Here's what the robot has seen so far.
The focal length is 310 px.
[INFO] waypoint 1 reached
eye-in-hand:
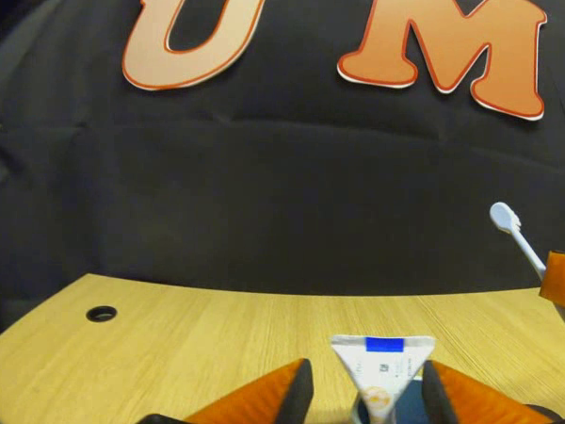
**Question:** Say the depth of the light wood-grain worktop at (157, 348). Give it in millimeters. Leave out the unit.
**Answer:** 349

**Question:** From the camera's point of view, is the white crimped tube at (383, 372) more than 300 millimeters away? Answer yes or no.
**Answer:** no

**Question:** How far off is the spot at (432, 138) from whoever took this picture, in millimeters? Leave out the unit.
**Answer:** 418

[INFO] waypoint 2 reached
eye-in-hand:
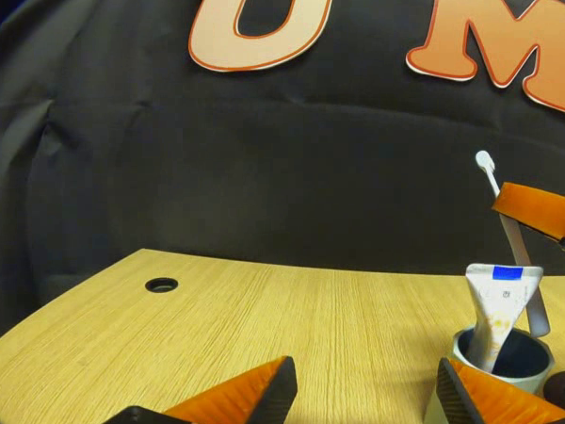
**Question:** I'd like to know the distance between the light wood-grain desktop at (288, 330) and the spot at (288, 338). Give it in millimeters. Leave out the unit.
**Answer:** 20

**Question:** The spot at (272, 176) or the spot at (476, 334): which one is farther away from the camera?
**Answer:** spot at (272, 176)

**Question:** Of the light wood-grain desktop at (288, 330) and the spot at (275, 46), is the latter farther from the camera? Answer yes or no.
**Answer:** yes

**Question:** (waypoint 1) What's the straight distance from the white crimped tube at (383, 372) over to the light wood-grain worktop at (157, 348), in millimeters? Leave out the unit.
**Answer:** 344

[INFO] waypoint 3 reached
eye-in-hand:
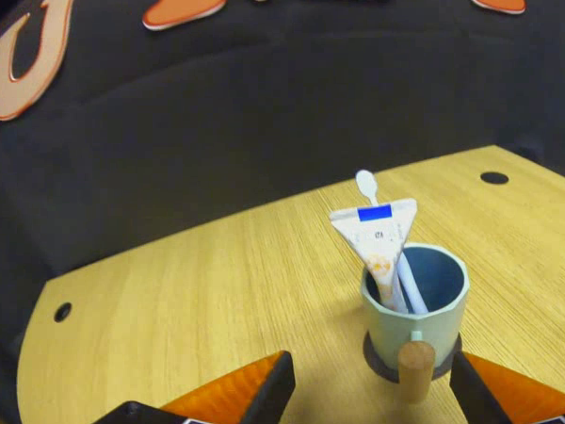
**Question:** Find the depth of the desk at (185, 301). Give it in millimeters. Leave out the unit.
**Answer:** 413

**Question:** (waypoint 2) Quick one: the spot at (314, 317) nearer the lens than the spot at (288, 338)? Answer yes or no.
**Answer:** no

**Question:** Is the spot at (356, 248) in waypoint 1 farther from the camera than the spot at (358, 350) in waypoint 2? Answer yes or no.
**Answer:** yes

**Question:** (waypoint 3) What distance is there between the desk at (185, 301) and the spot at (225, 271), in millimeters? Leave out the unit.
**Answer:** 82

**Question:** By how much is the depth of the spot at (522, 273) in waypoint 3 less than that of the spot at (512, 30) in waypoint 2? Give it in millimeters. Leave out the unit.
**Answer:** 80

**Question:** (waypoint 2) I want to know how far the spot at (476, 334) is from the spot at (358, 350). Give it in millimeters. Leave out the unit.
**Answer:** 183

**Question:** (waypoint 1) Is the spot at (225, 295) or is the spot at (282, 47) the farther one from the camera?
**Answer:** spot at (225, 295)

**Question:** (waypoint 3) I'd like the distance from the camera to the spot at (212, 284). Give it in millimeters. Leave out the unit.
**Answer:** 432

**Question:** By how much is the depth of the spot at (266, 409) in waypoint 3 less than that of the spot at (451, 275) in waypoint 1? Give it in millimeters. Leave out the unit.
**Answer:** 375

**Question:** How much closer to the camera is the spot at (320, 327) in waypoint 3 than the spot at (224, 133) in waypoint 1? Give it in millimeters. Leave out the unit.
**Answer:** 151

